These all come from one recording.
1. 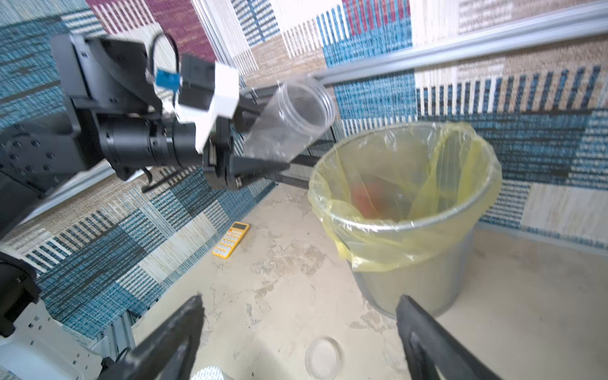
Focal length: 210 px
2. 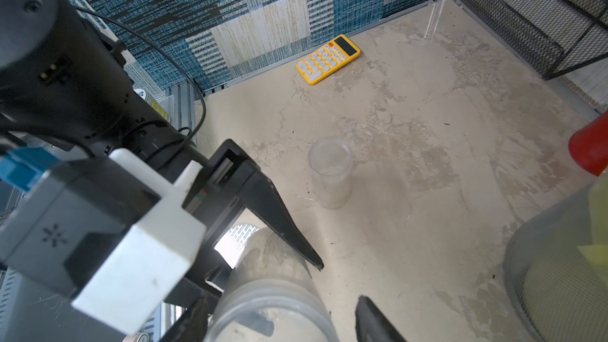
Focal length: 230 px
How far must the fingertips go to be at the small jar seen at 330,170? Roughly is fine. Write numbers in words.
Twenty-four centimetres.
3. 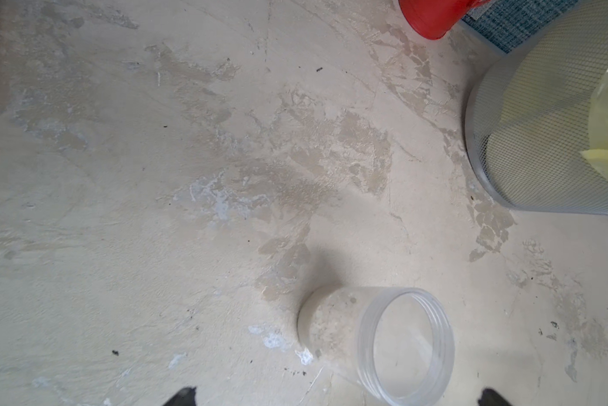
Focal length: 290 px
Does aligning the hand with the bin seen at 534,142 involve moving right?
Yes.
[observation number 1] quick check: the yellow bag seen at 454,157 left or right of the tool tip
Right.
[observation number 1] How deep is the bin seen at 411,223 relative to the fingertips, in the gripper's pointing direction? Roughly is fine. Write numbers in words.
Fourteen centimetres.
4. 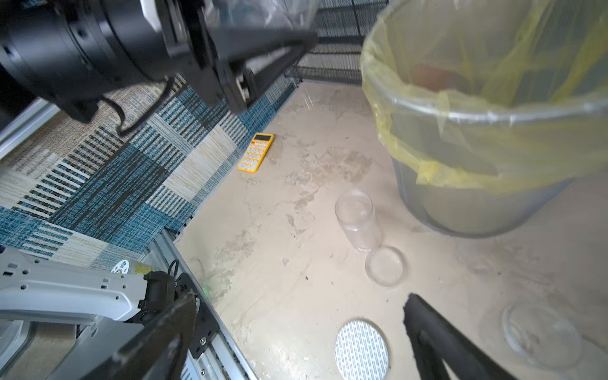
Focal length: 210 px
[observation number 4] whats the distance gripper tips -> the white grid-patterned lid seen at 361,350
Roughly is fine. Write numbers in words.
Thirty-three centimetres.
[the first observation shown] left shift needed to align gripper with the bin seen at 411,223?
No.
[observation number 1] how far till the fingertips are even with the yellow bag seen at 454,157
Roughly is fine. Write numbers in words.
Twenty-eight centimetres.
